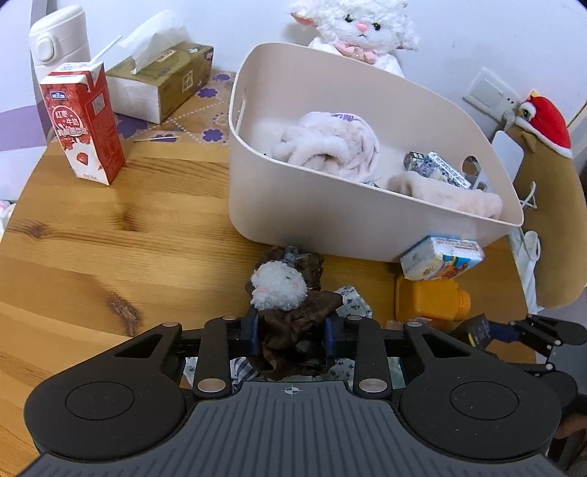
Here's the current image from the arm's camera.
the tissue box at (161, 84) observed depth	25.1 centimetres
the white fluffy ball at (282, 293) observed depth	12.9 centimetres
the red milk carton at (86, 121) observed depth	16.8 centimetres
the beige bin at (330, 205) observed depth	17.8 centimetres
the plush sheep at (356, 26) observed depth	24.6 centimetres
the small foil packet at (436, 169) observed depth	28.6 centimetres
